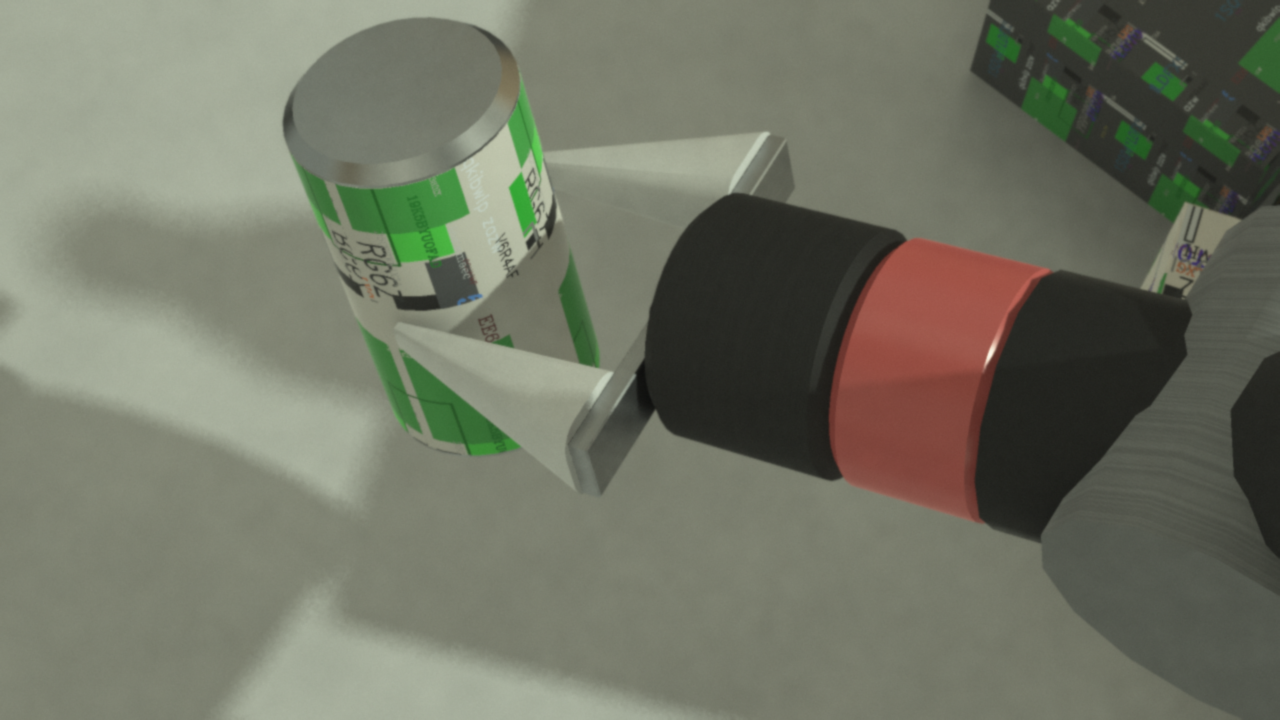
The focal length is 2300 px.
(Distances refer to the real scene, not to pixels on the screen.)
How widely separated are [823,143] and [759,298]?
0.369m

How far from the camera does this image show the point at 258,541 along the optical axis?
0.879 metres

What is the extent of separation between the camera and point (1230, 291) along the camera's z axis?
1.807 feet

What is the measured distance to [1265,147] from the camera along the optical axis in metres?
0.862

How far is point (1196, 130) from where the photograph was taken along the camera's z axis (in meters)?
0.871

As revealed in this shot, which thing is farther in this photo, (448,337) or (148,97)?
(148,97)

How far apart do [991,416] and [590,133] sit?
1.364ft

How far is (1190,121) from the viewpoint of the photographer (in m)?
0.869

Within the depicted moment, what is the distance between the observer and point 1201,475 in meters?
0.518

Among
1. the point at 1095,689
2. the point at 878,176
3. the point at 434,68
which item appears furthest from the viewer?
the point at 878,176

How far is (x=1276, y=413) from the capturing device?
1.646ft

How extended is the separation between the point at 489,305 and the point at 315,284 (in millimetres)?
293

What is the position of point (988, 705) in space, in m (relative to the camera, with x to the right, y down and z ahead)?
(0.130, 0.129, 0.857)

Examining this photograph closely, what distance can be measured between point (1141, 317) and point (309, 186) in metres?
0.222

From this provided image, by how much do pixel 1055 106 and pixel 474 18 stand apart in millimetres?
243

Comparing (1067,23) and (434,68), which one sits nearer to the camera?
(434,68)

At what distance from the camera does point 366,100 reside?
0.619m

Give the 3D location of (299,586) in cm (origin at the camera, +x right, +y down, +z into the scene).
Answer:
(-12.9, 8.6, 87.2)

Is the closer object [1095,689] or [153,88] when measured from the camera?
[1095,689]

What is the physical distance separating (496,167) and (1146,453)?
0.622ft

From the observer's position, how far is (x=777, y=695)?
2.815 ft

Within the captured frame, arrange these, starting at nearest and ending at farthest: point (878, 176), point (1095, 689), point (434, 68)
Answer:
point (434, 68) < point (1095, 689) < point (878, 176)

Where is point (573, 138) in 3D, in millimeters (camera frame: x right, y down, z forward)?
(-27, -91, 946)
